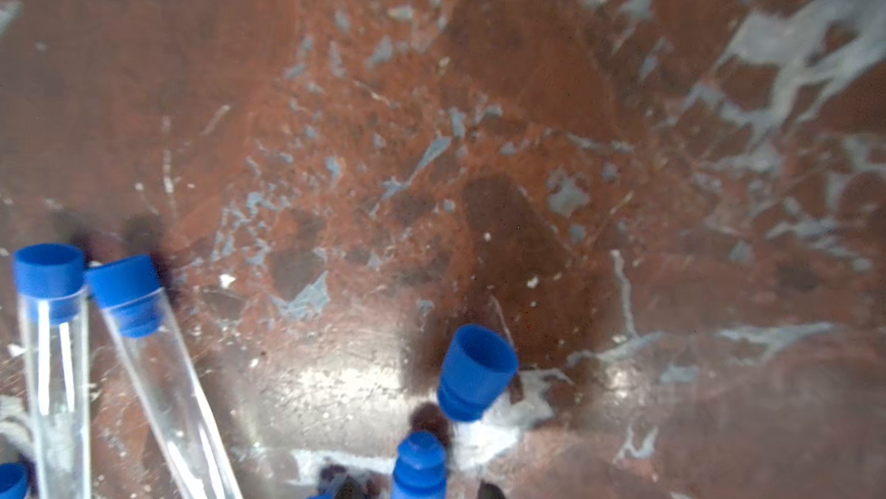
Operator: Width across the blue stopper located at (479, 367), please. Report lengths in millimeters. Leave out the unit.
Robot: 15
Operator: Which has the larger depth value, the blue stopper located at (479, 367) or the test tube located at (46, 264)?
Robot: test tube
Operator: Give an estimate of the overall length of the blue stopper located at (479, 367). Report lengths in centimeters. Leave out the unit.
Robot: 2.2
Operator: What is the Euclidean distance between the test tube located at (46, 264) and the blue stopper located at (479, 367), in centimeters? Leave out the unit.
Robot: 12.3
